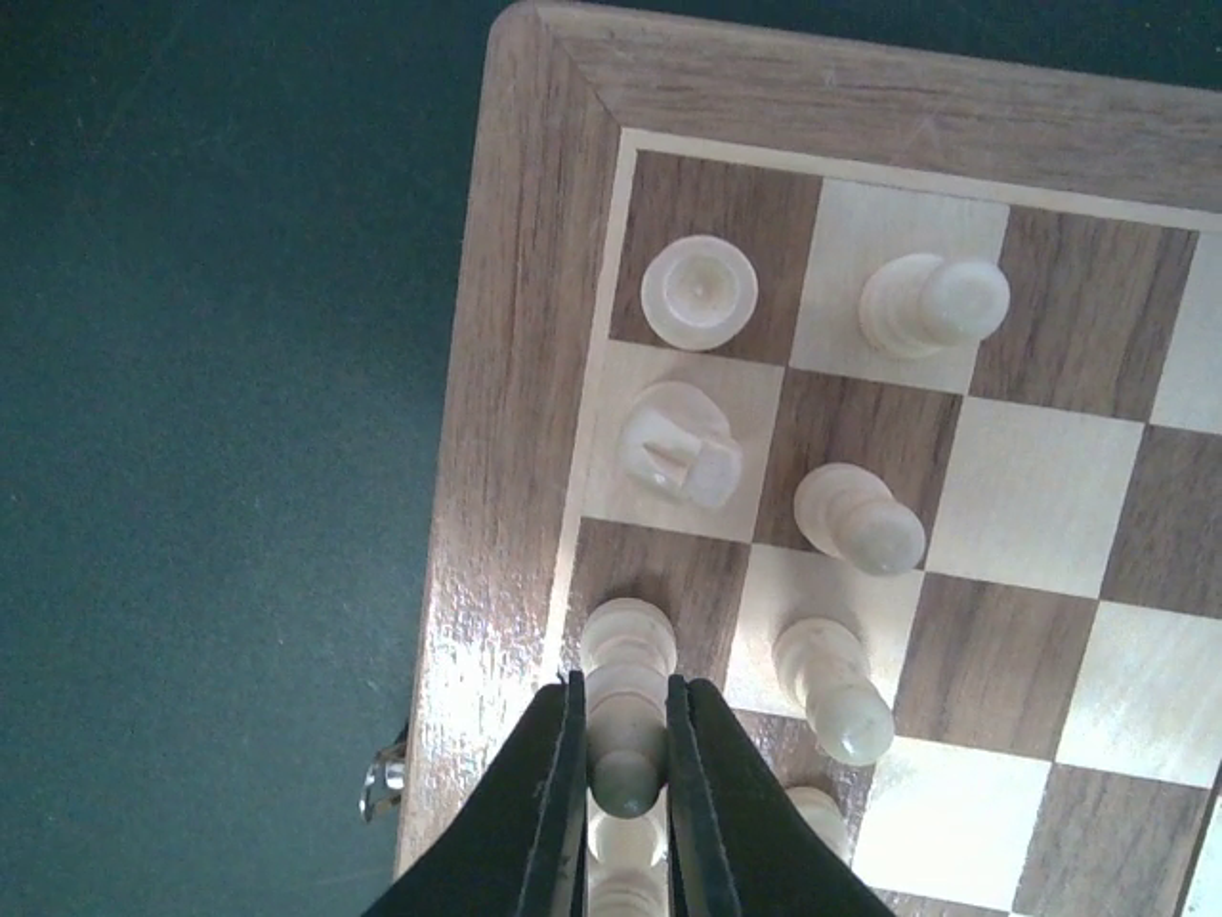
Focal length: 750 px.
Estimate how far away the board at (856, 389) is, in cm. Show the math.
True size ≈ 12.4 cm
Endpoints: (819, 785), (889, 51)
Size in pixels = √((889 − 819)² + (785 − 51)²) = 737 px
Depth = focal length × true size ÷ size in pixels = 750 × 12.4 ÷ 737 = 12.6 cm
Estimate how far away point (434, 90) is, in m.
0.144
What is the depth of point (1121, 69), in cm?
13.6
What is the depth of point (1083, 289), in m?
0.118
